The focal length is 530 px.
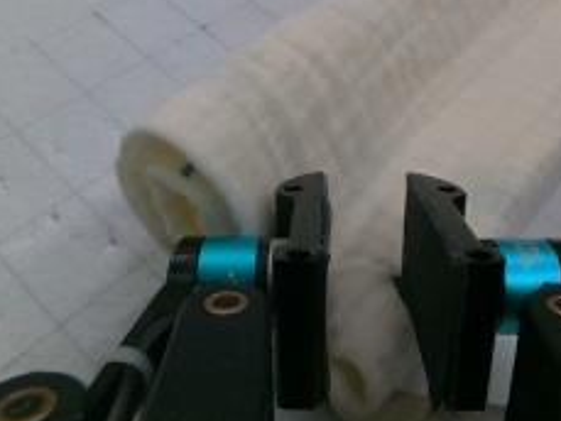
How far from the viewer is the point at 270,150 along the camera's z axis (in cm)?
9.9

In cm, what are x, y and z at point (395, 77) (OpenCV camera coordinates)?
(2.9, -3.4, 13.2)

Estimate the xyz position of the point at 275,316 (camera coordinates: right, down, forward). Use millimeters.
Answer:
(-1, 15, 75)

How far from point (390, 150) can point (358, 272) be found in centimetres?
3.8

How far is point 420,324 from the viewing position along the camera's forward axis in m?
0.088

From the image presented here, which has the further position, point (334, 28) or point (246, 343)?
point (334, 28)

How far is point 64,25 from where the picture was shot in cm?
15.2

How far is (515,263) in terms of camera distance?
76 millimetres

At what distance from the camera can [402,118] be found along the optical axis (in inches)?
5.12

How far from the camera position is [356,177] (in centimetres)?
11.4

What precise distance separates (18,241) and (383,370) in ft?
0.265

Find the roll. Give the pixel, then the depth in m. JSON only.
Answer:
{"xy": [432, 59], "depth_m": 0.145}

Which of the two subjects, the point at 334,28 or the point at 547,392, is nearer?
the point at 547,392

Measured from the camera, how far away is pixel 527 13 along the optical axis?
0.168 m

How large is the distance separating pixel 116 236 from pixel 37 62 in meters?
0.059

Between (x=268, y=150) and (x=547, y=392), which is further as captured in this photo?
(x=268, y=150)

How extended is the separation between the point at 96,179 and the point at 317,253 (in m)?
0.073

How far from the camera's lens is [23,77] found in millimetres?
141
